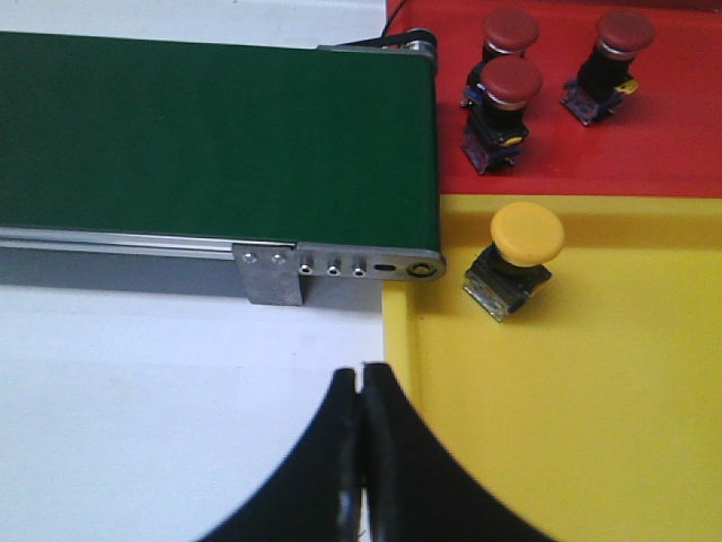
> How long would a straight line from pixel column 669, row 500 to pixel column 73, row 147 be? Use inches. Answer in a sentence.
A straight line from pixel column 669, row 500 to pixel column 73, row 147 would be 14.8 inches long.
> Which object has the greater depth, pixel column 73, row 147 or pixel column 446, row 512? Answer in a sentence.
Ranking pixel column 73, row 147 and pixel column 446, row 512 by depth, the farther comes out as pixel column 73, row 147.
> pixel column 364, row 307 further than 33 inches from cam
no
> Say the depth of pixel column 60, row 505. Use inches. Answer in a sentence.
The z-distance from the camera to pixel column 60, row 505 is 11.4 inches.
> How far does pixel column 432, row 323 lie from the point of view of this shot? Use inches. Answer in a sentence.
Pixel column 432, row 323 appears at a camera distance of 13.5 inches.
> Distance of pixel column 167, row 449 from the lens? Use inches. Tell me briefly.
Pixel column 167, row 449 sits 12.0 inches from the camera.
